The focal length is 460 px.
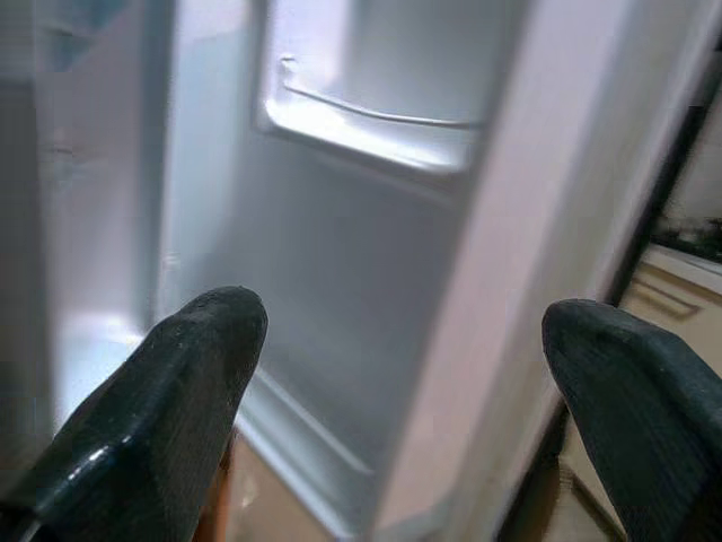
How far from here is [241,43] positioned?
400mm

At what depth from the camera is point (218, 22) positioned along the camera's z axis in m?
0.393

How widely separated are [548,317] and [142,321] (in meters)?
0.473

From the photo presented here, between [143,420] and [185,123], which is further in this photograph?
[185,123]

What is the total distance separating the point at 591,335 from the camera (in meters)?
0.083

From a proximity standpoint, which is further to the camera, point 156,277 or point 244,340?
point 156,277

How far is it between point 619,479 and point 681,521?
1.1cm

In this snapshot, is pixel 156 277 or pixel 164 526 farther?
pixel 156 277

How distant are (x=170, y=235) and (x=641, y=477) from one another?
1.525 ft

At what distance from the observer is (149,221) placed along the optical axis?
45.0 centimetres

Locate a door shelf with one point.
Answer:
(372,124)

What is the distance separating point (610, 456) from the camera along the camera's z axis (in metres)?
0.076

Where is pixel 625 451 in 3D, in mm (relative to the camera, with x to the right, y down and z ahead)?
(41, 28, 71)

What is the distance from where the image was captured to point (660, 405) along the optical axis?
0.065m

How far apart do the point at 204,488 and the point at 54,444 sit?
0.026 metres

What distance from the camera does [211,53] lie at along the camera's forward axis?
40.3cm

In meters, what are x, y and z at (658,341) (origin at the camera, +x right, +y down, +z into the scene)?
(0.047, 0.011, 0.072)

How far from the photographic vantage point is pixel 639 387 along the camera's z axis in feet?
0.229
